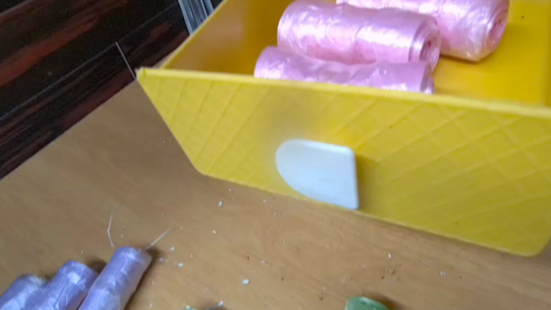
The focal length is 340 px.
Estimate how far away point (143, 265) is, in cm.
34.5
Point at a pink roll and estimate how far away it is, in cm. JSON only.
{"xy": [328, 31], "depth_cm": 20.5}
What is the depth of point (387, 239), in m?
0.329
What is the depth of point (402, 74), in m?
0.173
